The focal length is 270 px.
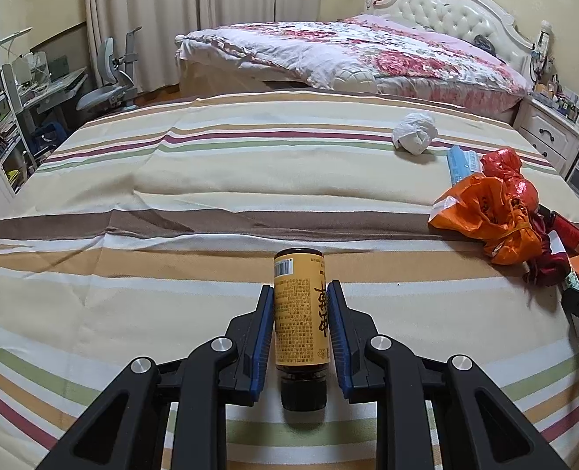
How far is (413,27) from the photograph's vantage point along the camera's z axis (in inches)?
62.74

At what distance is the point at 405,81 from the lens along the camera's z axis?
1.805 ft

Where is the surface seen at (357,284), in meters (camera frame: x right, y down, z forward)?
(0.038, 0.029, 0.148)

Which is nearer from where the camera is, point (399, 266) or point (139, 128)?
point (399, 266)

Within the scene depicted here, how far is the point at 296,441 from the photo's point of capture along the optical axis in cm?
9.3

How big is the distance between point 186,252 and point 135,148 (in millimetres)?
184

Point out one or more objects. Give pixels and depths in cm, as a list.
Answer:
- desk chair (107, 84): 152.0 cm
- yellow bottle (300, 309): 10.6 cm
- floral quilt (340, 49): 54.6 cm
- striped table (164, 195): 19.9 cm

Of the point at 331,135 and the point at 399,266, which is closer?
the point at 399,266

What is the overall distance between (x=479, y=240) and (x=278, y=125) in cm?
22.7

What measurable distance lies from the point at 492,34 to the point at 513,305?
234.9 centimetres

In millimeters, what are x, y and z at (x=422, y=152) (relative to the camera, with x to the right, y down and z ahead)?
(131, -81, 235)

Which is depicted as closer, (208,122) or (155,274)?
(155,274)

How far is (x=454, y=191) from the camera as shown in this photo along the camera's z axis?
0.17 m

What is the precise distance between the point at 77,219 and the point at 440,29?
2629 mm

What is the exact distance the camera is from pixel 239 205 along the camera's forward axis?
190 millimetres

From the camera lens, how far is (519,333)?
11.6cm

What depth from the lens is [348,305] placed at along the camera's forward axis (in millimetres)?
140

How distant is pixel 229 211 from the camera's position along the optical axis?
7.33 inches
